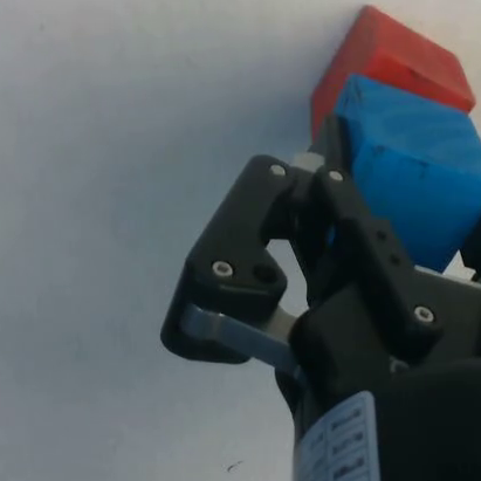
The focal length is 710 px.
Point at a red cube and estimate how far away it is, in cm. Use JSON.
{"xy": [396, 73], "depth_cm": 27.7}
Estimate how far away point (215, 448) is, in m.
0.50
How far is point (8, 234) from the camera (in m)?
0.38
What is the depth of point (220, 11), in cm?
31.0
